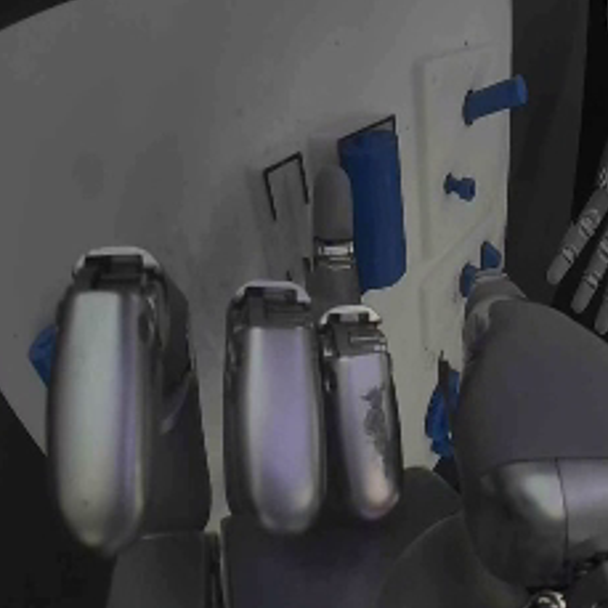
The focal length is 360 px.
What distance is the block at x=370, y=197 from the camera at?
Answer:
163 mm
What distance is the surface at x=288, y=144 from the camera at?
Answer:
162 mm
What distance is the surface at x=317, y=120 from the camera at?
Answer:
167 mm
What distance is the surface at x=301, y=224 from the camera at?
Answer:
168 mm
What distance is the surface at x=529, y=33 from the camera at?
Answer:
285 mm
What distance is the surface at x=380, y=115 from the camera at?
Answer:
190 mm
